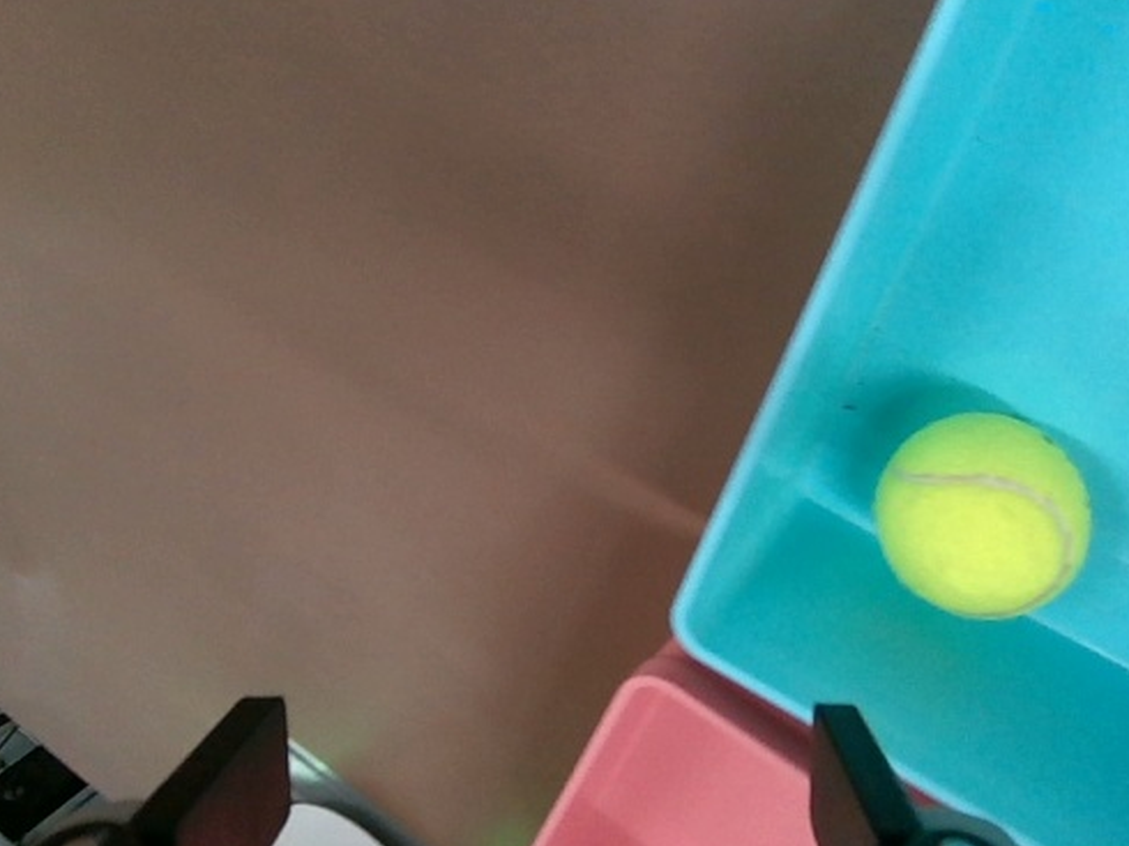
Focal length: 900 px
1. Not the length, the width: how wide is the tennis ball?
7.1 centimetres
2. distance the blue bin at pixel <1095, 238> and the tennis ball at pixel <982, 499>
9.5 centimetres
